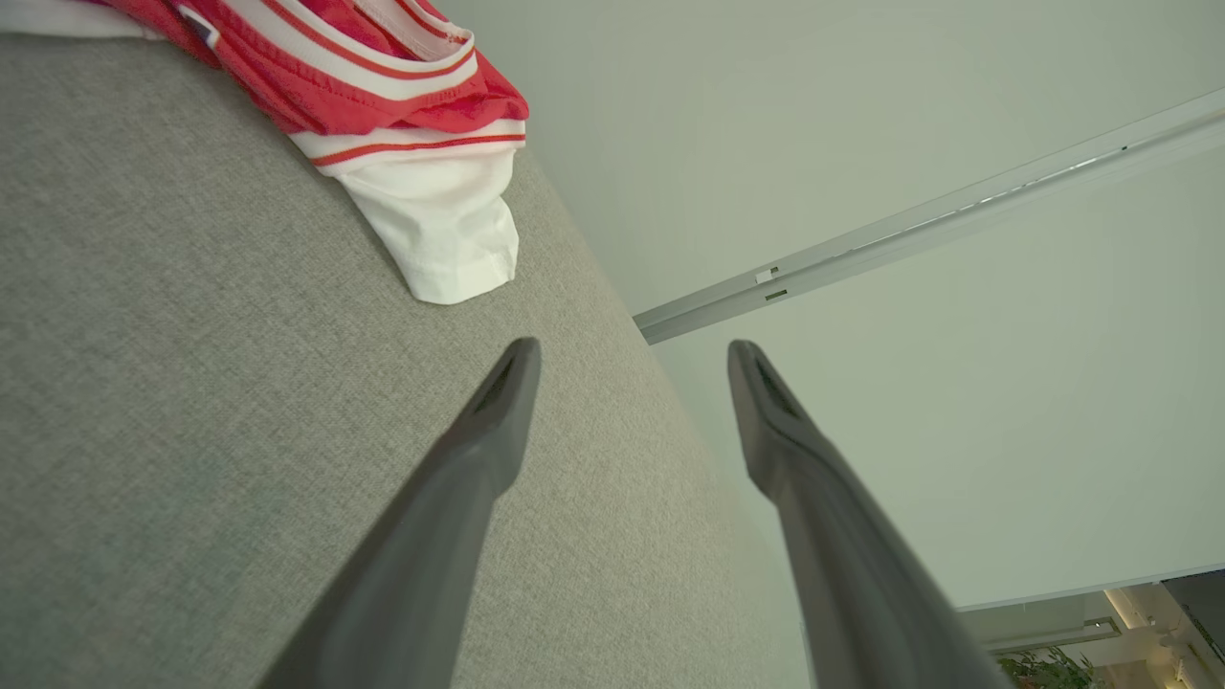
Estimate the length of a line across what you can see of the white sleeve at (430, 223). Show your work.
Actual span ≈ 6.5 cm
Edges: (424, 160), (438, 304)
Span in the image = √((438 - 424)² + (304 - 160)²) = 145 px
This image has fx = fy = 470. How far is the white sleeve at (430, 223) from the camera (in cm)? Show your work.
Distance = focal length × actual span / span in the image = 470 × 6.5 / 145 = 21.1 cm
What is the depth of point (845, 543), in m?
0.064
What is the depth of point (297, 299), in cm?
16.1
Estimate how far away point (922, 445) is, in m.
0.866
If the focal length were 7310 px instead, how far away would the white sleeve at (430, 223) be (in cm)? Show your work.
Distance = focal length × actual span / span in the image = 7310 × 6.5 / 145 = 327.7 cm
